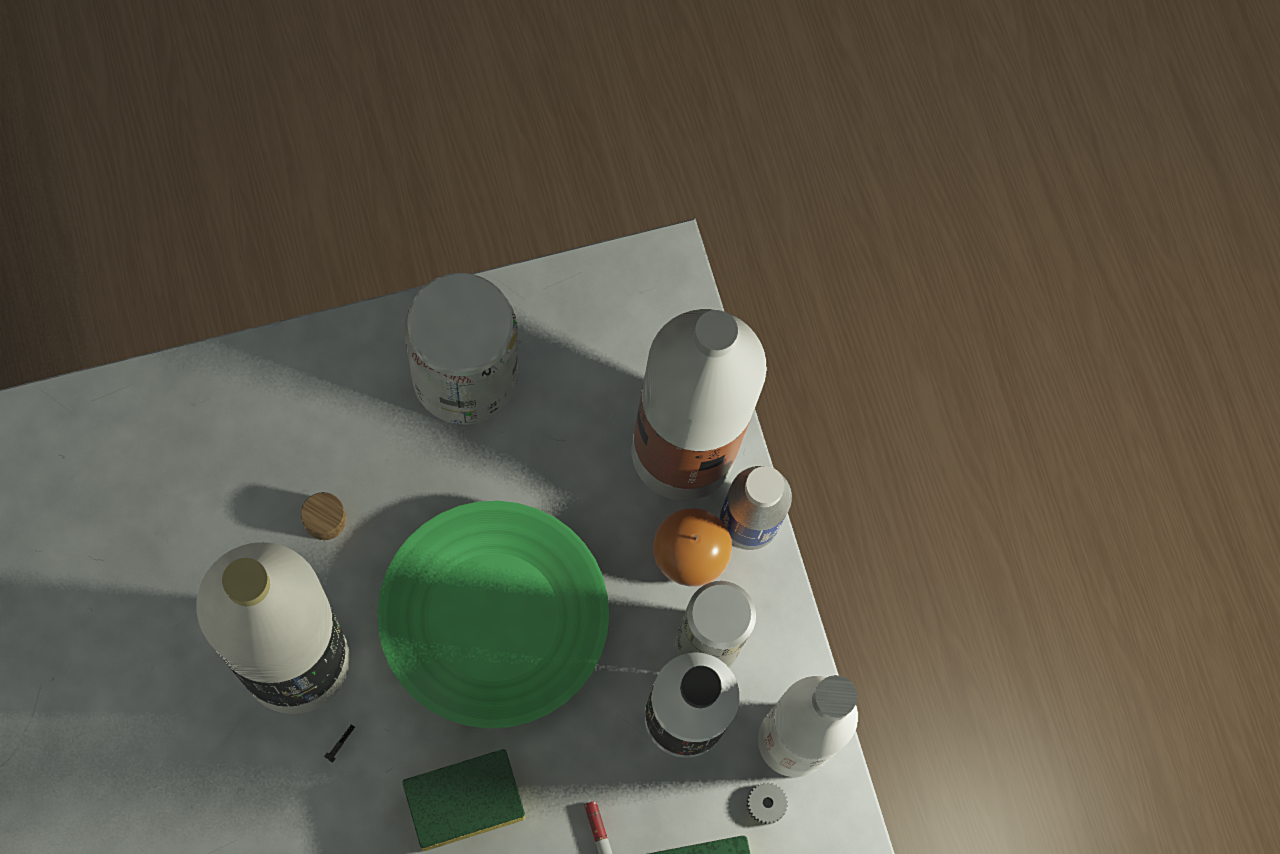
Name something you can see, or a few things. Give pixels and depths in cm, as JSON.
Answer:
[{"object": "bottle", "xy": [691, 704], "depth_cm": 149.8}, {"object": "gear", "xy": [773, 797], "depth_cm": 162.2}]

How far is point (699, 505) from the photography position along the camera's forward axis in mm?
1699

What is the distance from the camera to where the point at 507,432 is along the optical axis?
5.604ft

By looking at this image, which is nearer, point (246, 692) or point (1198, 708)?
point (246, 692)

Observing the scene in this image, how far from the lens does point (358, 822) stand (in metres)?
1.61

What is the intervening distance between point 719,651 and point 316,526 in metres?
0.35

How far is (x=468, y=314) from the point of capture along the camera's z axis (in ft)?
5.21

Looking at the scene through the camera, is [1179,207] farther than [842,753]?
Yes

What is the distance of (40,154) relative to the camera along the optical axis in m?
2.43

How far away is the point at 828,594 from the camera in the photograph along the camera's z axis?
7.647ft

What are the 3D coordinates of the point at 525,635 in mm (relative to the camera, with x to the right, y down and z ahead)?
(-94, 171, 1656)

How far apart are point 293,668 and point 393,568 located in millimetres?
209

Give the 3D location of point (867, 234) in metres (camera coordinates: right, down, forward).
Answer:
(0.277, -0.235, 2.461)

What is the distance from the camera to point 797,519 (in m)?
2.35

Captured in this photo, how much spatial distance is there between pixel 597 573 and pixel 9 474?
495mm

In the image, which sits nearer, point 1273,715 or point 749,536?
point 749,536

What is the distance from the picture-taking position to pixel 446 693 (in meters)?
1.63

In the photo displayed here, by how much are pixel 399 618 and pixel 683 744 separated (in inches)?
10.17
